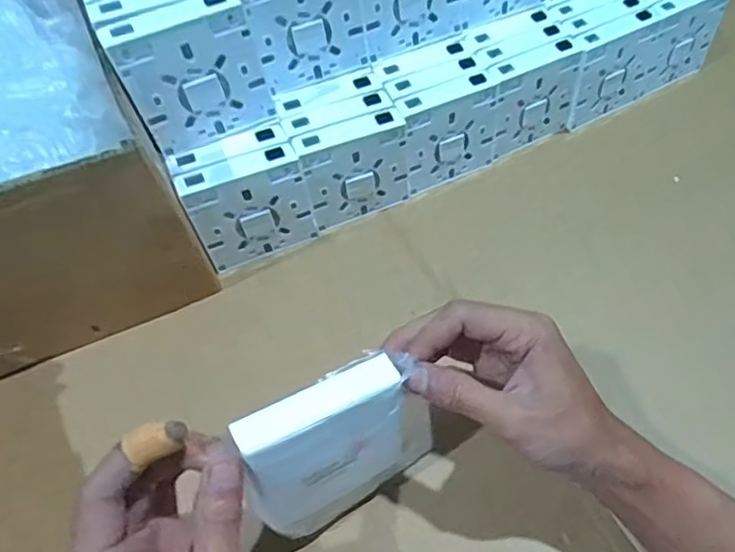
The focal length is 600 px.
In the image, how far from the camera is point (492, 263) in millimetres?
497

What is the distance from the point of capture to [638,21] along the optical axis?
0.53 meters

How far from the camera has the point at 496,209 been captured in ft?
1.75

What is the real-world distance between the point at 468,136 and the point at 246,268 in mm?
218

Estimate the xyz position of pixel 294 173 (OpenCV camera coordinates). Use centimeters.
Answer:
(-4.8, -7.2, 48.0)

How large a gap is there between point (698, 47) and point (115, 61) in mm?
516

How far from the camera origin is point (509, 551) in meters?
0.36

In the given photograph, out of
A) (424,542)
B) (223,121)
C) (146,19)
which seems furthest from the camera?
(223,121)

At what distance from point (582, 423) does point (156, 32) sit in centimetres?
34.3

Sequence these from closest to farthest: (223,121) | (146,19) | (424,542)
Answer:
(424,542) → (146,19) → (223,121)

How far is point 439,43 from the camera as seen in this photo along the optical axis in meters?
0.53

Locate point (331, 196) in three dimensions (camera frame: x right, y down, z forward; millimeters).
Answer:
(-23, -61, 512)

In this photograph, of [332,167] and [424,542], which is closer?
[424,542]

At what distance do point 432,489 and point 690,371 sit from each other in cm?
21.0

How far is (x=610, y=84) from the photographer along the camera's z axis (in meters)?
0.56

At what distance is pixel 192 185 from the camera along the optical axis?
0.46 meters

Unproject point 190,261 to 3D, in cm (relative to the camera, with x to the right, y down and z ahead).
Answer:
(-12.1, -0.6, 46.9)

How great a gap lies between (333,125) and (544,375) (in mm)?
273

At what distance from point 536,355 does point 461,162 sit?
0.934ft

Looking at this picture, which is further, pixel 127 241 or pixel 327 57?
pixel 327 57

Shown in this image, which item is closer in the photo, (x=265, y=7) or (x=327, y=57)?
(x=265, y=7)

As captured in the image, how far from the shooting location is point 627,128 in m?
0.57

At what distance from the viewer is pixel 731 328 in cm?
42.3
